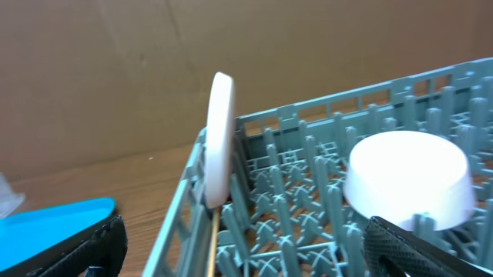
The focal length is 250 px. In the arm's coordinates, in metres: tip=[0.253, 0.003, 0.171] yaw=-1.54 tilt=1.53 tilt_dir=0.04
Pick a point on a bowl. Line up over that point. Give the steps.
Bowl: pixel (407, 177)
Going straight down, the gripper lands: below the image
Offset right in the image ~ 0.127 m
Offset up in the image ~ 0.113 m
Image right, in the arm's axes = (cos(yaw), sin(yaw)) = (cos(-1.54), sin(-1.54)) = (0.031, -1.000)
Image up, in the arm's axes = (-sin(yaw), cos(yaw)) = (1.000, 0.031)
Move = offset right * image right + offset up * image up = 0.127 * (0.031, -1.000) + 0.113 * (1.000, 0.031) = (0.117, -0.123) m
Target = tip + move = (0.253, 0.003) + (0.117, -0.123) = (0.370, -0.120) m
Length of the move = sqrt(0.117**2 + (-0.123)**2) = 0.170 m
Lined up already (within 0.02 m)? 0.170 >= 0.02, so no
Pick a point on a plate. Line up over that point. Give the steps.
Plate: pixel (219, 138)
Going straight down, the gripper lands: below the image
Offset right in the image ~ -0.036 m
Offset up in the image ~ 0.163 m
Image right, in the arm's axes = (cos(yaw), sin(yaw)) = (cos(-1.54), sin(-1.54)) = (0.031, -1.000)
Image up, in the arm's axes = (-sin(yaw), cos(yaw)) = (1.000, 0.031)
Move = offset right * image right + offset up * image up = -0.036 * (0.031, -1.000) + 0.163 * (1.000, 0.031) = (0.162, 0.041) m
Target = tip + move = (0.253, 0.003) + (0.162, 0.041) = (0.415, 0.044) m
Length of the move = sqrt(0.162**2 + 0.041**2) = 0.167 m
Lined up already (within 0.02 m)? 0.167 >= 0.02, so no
